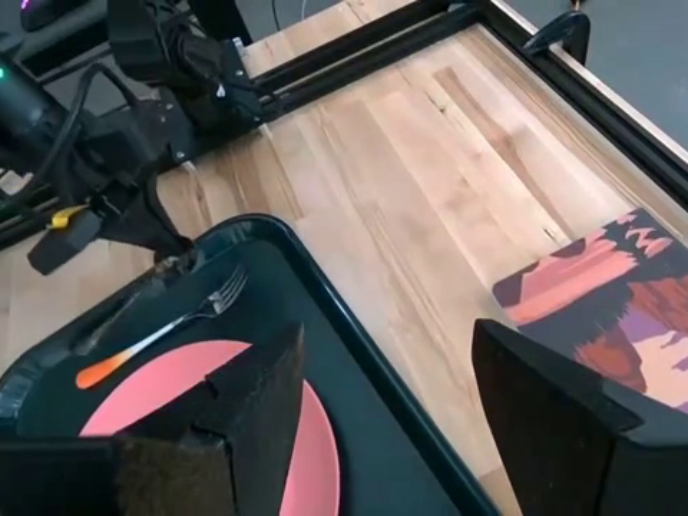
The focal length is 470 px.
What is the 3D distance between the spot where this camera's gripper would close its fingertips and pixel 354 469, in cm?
28.7

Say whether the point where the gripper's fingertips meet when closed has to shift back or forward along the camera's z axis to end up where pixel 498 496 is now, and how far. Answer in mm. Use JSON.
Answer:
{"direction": "forward", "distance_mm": 215}

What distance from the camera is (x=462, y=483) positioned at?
0.320 metres

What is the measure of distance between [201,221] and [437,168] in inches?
10.85

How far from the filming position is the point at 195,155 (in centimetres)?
59.8

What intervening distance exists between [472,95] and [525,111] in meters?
0.065

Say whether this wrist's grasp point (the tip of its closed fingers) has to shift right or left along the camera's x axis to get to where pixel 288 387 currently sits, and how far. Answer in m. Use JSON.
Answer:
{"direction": "left", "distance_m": 0.022}

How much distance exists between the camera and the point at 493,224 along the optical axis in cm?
43.9

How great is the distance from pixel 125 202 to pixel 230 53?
352mm

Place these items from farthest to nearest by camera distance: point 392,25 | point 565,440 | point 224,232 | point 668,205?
point 392,25, point 224,232, point 668,205, point 565,440

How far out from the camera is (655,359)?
1.101 ft

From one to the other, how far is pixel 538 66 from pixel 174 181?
45.5 centimetres

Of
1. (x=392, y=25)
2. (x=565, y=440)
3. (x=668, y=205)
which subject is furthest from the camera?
(x=392, y=25)

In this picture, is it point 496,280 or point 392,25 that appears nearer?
point 496,280

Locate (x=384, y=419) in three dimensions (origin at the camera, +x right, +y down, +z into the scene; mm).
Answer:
(33, 129, 370)

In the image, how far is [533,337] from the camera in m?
0.367

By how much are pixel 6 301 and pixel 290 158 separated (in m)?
0.383

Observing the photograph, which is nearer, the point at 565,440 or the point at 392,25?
the point at 565,440

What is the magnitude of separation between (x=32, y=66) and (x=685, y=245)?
0.962m

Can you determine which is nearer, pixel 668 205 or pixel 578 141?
pixel 668 205

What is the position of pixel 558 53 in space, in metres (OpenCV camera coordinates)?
(0.239, -0.227, 0.511)

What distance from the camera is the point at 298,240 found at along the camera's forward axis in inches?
18.31

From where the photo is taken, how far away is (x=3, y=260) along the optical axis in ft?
1.964

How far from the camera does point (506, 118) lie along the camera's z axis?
502 mm

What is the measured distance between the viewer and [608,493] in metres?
0.059

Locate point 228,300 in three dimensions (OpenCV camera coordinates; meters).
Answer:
(-0.116, 0.043, 0.470)

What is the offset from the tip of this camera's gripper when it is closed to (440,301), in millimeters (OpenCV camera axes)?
(74, 20, 303)
